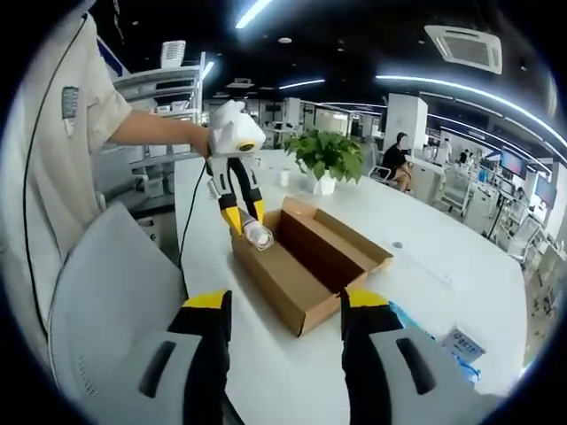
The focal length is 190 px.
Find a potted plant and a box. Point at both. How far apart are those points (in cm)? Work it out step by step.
Potted plant: at (326, 155), depth ≈ 74.3 cm
Box: at (310, 261), depth ≈ 43.9 cm
Difference across the image ≈ 37.0 cm
Depth difference = 74.3 - 43.9 = 30.4 cm
Straight-line distance = √(difference across the image² + depth difference²) = √(37.0² + 30.4²) = 47.9 cm
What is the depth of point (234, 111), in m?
0.232
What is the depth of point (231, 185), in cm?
28.9
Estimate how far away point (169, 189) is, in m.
2.395
